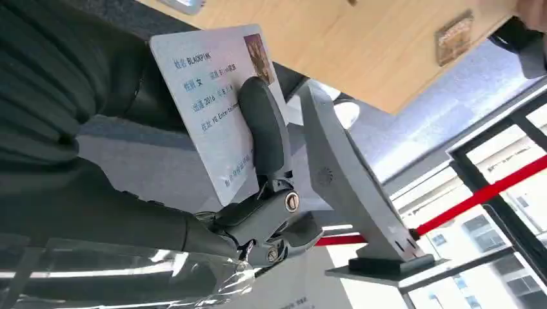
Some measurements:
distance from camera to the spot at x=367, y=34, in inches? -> 15 in
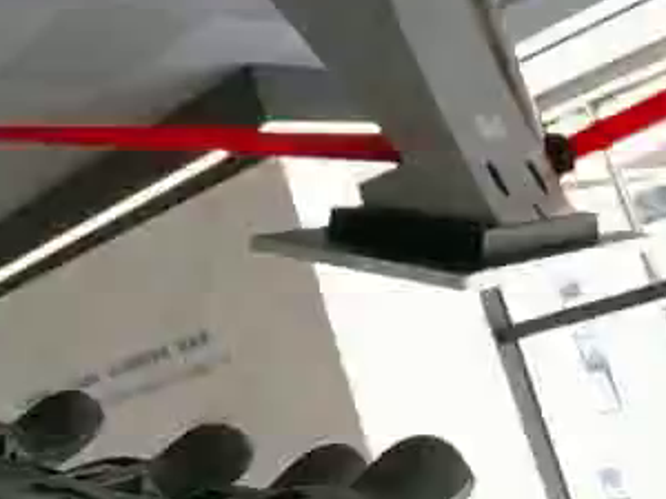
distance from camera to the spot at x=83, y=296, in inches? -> 149 in
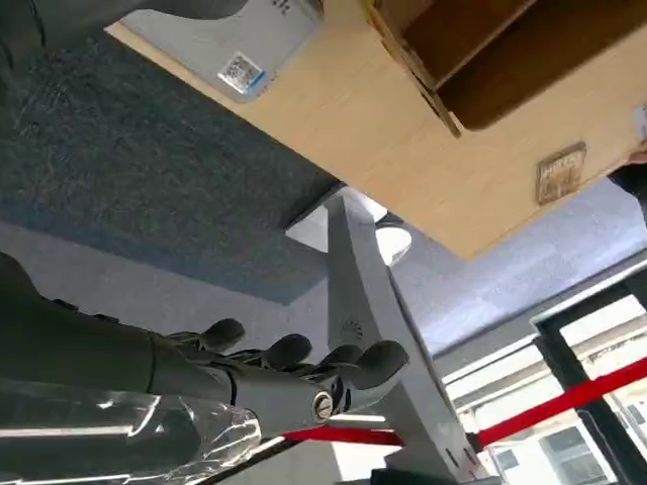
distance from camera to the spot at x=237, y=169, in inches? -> 55 in
